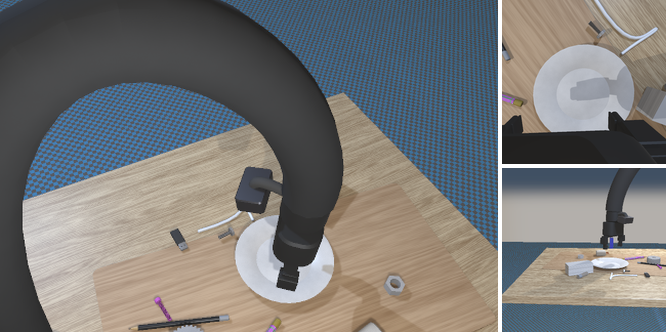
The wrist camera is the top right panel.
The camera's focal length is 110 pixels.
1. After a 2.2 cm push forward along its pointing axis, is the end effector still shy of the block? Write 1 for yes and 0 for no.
1
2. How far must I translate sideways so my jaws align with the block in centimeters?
right 12.8 cm
